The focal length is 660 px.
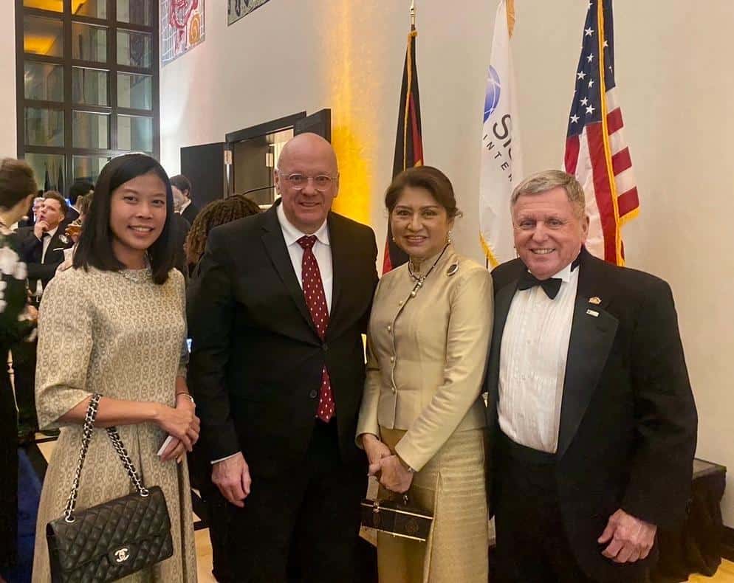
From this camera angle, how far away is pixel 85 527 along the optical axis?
1534mm

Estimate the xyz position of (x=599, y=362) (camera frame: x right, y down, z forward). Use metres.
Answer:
(0.56, 0.17, 1.59)

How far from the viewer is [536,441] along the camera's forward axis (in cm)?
168

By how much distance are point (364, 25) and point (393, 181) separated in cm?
413

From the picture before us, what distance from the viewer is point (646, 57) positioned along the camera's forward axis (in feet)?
10.9

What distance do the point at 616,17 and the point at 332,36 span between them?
10.3 ft

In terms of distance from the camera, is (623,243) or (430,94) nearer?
(623,243)

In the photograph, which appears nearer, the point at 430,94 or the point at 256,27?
the point at 430,94

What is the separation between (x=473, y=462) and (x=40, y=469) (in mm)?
3134

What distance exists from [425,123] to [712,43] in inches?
88.6

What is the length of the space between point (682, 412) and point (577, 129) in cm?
185

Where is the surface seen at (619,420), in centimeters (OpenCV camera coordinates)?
(62, 32, 162)

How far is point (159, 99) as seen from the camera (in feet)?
33.3

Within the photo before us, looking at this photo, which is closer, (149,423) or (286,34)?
(149,423)

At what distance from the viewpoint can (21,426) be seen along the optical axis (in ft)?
15.0

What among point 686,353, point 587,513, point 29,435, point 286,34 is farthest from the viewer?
point 286,34

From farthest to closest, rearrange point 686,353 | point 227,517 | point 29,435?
point 29,435
point 686,353
point 227,517

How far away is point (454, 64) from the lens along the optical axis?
4.62m

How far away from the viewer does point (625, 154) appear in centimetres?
294

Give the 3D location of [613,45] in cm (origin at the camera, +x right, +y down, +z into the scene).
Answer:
(114, -114, 305)

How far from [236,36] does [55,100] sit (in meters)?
3.47

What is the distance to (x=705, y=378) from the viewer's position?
310 centimetres

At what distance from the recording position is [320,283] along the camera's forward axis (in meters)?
1.93
